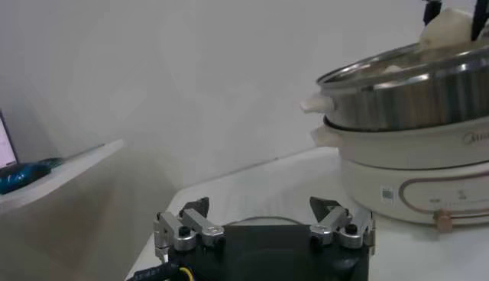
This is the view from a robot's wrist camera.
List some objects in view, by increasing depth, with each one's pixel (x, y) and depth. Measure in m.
stainless steel steamer pot: [405, 88]; 0.284 m
white electric cooker: [409, 127]; 0.297 m
blue plastic object: [13, 177]; 0.422 m
laptop: [8, 152]; 0.679 m

